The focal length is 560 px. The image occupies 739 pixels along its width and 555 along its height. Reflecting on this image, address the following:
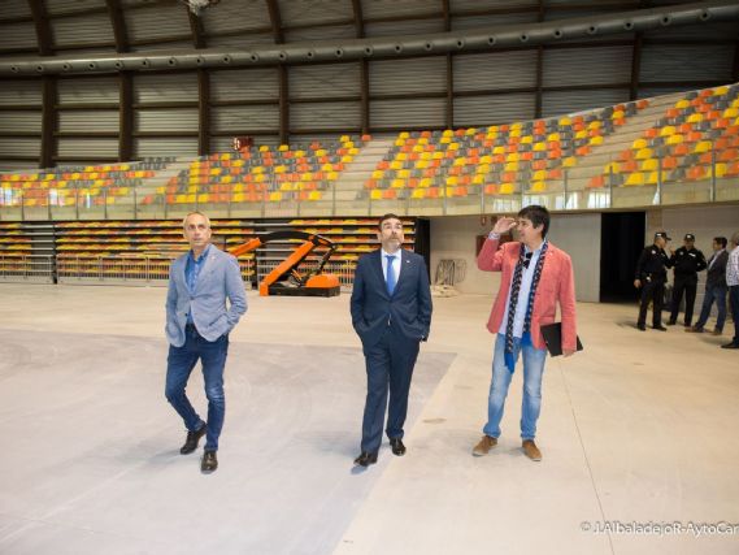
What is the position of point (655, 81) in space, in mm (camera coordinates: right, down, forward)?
(9222, -6326, 17962)

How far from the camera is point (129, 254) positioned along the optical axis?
60.1 feet

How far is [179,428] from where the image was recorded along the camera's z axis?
3990mm

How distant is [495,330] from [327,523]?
5.12ft

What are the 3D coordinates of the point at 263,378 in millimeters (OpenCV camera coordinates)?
(-1014, 967, 5416)

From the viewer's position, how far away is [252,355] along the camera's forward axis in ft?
21.4

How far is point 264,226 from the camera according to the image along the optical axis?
1684 cm

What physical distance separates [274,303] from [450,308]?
12.4 ft

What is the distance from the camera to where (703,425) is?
394 cm

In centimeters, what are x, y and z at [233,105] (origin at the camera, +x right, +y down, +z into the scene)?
(-515, -648, 2149)

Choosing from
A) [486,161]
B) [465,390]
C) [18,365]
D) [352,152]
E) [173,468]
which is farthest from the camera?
[352,152]

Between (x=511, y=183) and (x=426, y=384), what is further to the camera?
(x=511, y=183)

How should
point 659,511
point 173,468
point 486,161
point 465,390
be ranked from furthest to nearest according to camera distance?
point 486,161
point 465,390
point 173,468
point 659,511

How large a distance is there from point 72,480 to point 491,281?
12.7 metres

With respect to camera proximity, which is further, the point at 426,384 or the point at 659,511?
the point at 426,384

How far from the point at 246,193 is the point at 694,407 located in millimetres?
14562

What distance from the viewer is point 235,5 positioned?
2013 cm

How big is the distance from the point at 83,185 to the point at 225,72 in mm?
6517

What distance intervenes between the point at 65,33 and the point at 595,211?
67.5ft

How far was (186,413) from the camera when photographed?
346cm

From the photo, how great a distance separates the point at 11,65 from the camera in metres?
21.2

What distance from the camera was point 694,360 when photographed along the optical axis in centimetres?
622
